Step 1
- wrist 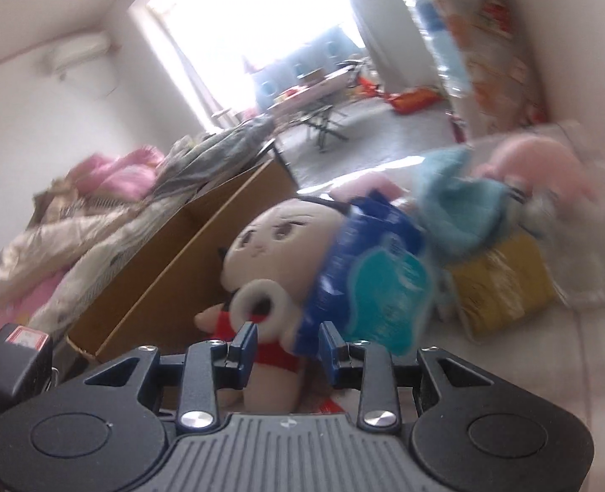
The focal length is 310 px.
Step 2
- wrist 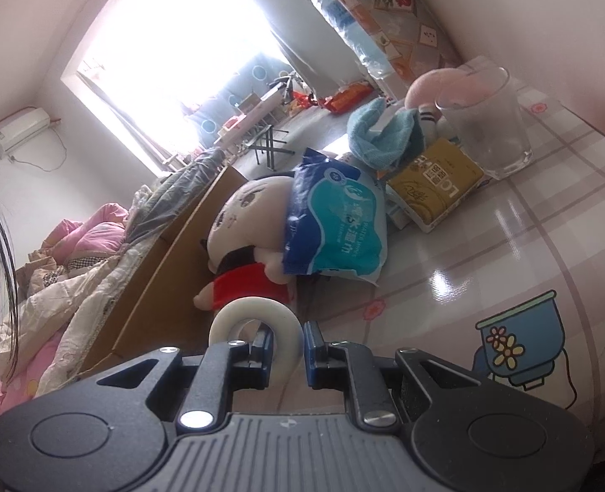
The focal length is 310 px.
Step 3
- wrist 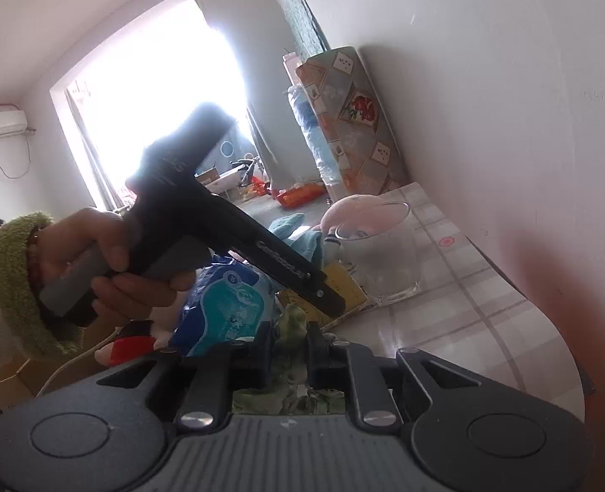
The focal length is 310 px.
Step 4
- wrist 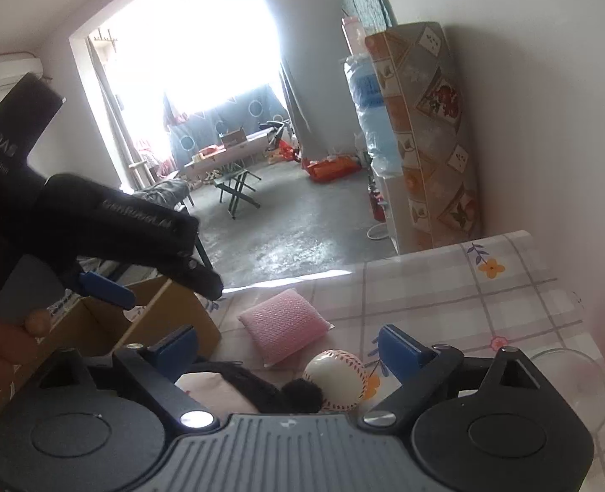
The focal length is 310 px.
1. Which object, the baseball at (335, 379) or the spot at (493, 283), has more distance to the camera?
the spot at (493, 283)
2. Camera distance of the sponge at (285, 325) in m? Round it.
0.3 m
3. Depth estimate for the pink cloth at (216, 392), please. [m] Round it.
0.2 m
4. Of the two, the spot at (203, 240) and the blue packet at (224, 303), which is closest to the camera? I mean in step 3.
the spot at (203, 240)
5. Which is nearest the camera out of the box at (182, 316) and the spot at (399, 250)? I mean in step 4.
the box at (182, 316)
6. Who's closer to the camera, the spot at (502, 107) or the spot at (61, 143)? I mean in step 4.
the spot at (502, 107)
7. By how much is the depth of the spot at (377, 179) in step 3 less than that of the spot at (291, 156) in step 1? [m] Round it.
1.7 m
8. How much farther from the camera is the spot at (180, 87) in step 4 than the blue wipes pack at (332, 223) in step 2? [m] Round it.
3.0 m
